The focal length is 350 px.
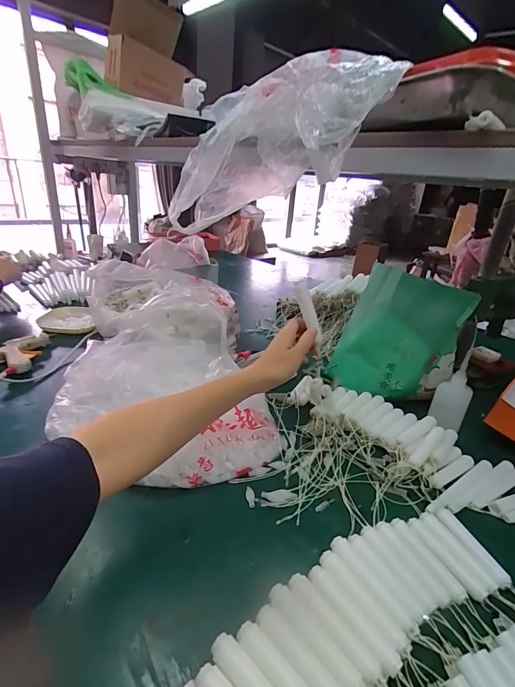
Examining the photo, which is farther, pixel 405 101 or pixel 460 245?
pixel 460 245

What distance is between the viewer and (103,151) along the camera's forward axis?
1055 mm

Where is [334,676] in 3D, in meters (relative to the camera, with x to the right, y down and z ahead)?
(0.057, 0.248, 0.260)

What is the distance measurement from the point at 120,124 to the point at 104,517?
92.0cm

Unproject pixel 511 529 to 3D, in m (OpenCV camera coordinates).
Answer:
(0.303, 0.222, 0.416)

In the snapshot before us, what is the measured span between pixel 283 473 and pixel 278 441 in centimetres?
5.5

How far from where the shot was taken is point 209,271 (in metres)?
1.07

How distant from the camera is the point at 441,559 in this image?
1.197ft

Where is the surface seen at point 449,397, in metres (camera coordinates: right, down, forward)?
(0.307, 0.086, 0.558)

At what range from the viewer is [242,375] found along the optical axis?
1.460ft

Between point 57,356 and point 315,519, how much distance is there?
62.0cm

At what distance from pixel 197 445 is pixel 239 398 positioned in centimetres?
8.8

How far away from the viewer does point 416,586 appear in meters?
0.34

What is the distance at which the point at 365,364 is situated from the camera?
624mm

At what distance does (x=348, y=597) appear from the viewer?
312mm

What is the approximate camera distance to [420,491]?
1.491 feet

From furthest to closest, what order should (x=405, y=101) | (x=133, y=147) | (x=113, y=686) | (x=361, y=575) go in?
(x=133, y=147), (x=405, y=101), (x=361, y=575), (x=113, y=686)

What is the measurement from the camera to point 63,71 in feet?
3.72

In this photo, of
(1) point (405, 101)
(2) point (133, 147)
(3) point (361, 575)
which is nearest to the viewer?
(3) point (361, 575)

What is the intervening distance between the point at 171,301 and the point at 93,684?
0.42 m

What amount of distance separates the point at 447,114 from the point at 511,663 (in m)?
0.50

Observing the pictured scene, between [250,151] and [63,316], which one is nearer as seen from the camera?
[250,151]

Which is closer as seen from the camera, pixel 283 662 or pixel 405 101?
pixel 283 662
